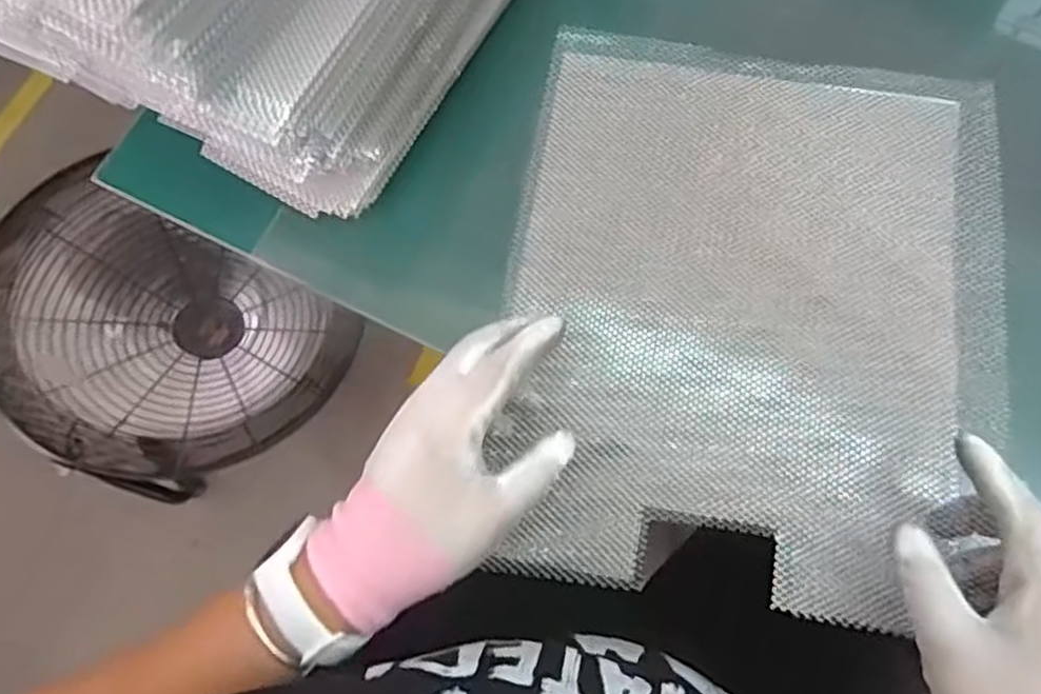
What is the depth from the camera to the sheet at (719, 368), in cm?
42.8
